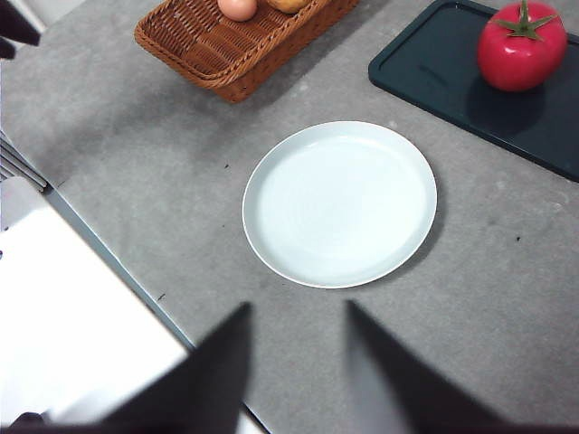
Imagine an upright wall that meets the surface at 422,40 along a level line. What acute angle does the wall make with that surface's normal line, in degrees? 0
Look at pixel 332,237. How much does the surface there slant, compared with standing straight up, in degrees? 90
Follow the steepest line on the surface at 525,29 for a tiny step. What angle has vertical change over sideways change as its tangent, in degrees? 12
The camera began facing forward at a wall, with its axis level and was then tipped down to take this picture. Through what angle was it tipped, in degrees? 58
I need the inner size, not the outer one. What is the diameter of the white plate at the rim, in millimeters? 174
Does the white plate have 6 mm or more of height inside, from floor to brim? Yes.
